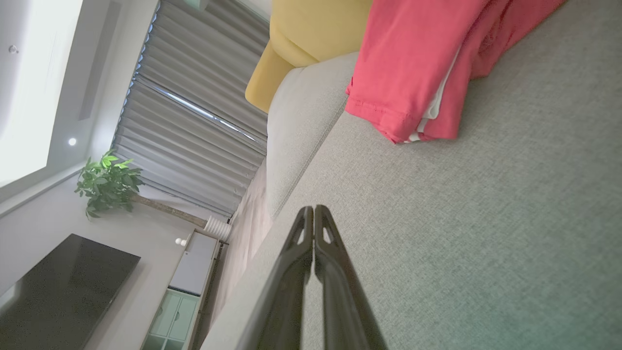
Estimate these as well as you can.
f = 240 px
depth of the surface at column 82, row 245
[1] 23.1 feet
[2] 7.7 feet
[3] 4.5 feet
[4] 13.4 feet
2
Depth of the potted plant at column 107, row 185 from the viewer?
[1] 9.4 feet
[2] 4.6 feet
1
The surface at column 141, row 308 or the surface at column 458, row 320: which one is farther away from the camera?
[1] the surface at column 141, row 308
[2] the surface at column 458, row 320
1
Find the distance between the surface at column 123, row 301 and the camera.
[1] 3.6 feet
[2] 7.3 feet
2
